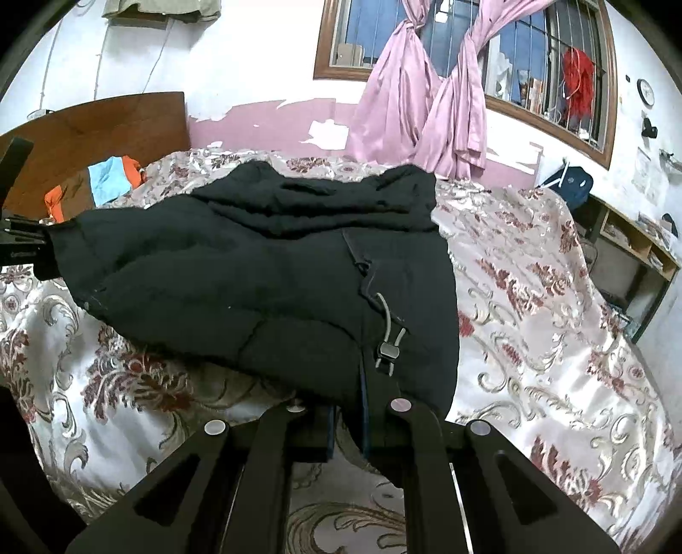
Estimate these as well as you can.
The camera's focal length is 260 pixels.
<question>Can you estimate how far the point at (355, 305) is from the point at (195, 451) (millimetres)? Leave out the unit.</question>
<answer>172</answer>
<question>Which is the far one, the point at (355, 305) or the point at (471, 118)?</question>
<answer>point at (471, 118)</answer>
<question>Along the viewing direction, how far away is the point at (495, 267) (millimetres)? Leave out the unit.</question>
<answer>478</answer>
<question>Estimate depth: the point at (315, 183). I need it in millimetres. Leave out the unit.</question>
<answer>464</answer>
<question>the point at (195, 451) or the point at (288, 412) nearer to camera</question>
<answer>point at (195, 451)</answer>
